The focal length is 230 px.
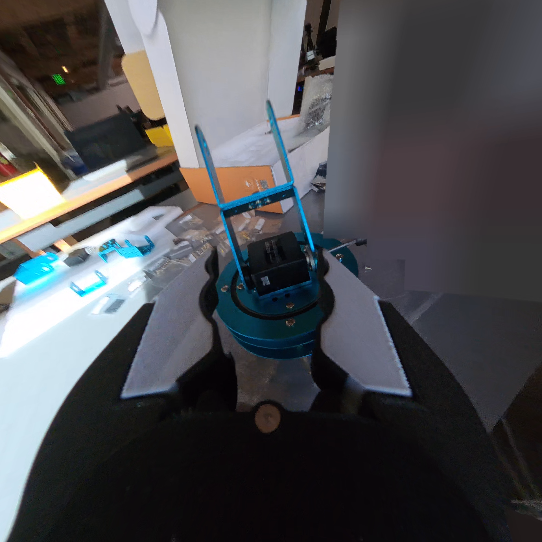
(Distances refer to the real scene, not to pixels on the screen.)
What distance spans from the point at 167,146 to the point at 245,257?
4.824ft

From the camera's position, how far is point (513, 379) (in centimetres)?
16.0

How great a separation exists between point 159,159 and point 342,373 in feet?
4.46

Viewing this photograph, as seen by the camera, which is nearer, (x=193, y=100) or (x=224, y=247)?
(x=224, y=247)

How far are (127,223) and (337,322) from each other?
0.63m

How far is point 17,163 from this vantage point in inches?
112.32

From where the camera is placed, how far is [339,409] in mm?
57

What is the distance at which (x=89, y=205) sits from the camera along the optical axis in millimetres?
1140

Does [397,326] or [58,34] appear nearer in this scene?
[397,326]

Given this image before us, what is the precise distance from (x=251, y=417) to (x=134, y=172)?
4.343ft

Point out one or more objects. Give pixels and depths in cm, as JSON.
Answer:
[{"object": "tall blue U-bracket", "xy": [252, 202], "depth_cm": 16.1}, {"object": "open white-and-orange box", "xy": [234, 185], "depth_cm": 44.1}, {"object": "black servo", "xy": [278, 264], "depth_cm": 16.1}]

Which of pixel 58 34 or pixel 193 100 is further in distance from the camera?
pixel 58 34

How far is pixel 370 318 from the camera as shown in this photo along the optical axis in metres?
0.08

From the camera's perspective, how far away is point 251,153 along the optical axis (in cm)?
51.7

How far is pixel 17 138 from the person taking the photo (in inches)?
131.90

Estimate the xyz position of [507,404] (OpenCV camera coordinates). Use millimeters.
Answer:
(157, 89, 151)

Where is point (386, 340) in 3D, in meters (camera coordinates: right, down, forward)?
(0.038, 0.023, 0.075)

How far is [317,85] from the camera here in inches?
20.28
